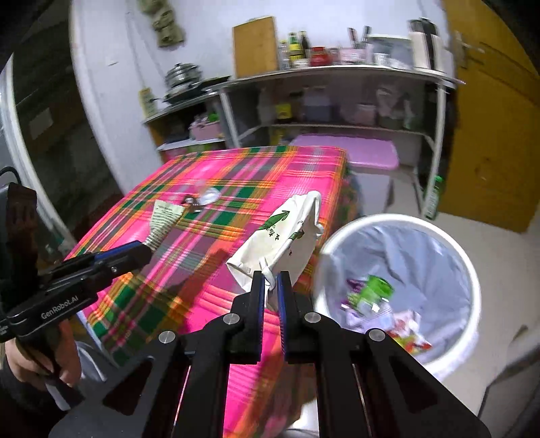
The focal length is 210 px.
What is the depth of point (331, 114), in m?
1.003
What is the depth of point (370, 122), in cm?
92.1
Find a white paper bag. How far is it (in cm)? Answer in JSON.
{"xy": [284, 243], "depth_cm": 14.1}
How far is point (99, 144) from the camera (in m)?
1.019
